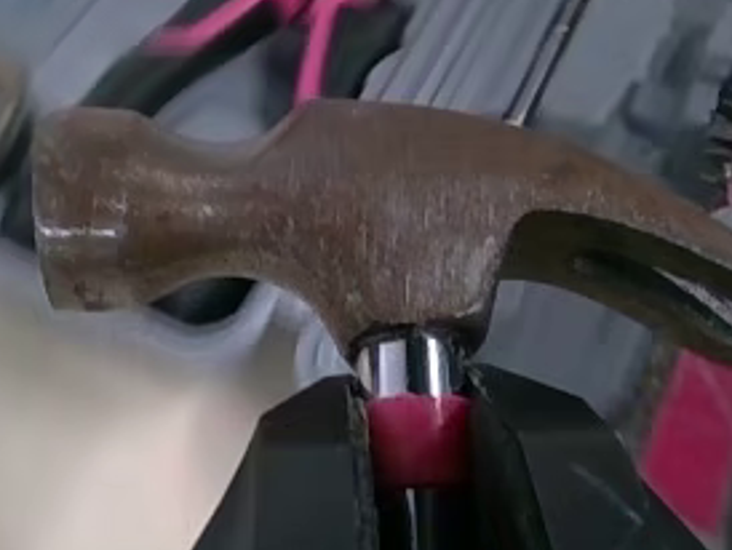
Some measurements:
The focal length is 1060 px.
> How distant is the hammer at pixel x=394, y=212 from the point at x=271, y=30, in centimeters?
15.4 cm
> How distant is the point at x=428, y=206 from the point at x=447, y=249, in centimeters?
0.5 cm
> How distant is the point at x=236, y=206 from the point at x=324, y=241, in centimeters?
1.0 cm
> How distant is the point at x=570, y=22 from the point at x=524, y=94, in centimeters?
2.6 cm
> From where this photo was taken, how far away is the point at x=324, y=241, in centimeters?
10.0 cm
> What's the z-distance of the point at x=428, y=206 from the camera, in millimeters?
100 mm
